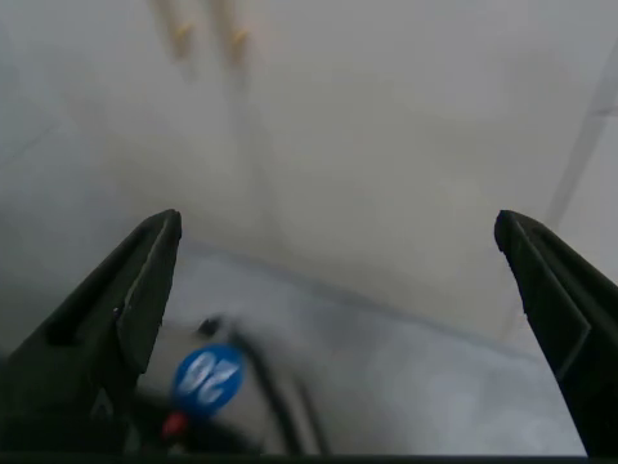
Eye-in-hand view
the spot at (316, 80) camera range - 15.3 inches
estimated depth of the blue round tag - 22.5 inches
